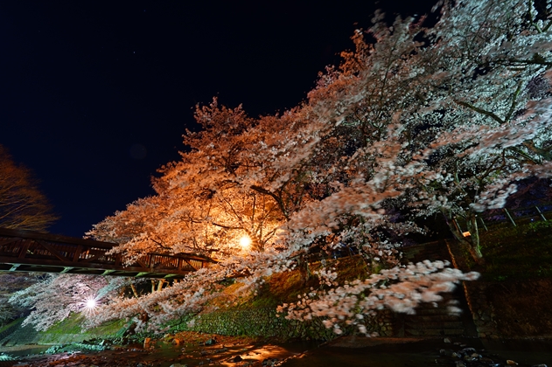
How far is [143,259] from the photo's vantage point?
49.5 feet

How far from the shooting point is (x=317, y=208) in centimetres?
632

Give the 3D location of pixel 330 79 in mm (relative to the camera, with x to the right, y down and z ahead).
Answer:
(2945, -5690, 13263)

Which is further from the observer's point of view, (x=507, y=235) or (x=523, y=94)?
(x=507, y=235)

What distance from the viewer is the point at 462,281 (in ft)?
33.3

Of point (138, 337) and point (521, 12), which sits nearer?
point (521, 12)

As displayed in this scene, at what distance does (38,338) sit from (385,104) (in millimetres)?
38862

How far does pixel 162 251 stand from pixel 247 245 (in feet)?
17.6

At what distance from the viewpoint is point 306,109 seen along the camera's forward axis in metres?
10.3

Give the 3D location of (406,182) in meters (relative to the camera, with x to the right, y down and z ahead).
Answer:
(3.93, -0.04, 7.36)

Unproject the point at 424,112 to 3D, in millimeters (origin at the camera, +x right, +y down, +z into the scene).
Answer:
(4763, -2294, 7864)

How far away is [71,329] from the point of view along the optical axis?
22918mm

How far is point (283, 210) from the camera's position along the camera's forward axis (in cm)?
1046

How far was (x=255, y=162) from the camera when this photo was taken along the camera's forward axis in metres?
10.5

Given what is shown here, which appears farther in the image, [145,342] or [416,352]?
[145,342]

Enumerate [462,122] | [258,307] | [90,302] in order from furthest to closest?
[90,302] → [258,307] → [462,122]

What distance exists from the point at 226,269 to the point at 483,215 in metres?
20.7

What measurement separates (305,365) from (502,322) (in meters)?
6.76

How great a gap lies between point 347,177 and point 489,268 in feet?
23.1

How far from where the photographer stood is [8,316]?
29.1 meters

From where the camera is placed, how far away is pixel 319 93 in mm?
12263

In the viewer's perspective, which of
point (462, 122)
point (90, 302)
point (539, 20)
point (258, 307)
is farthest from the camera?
point (90, 302)

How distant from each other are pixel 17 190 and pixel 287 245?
54.9 ft
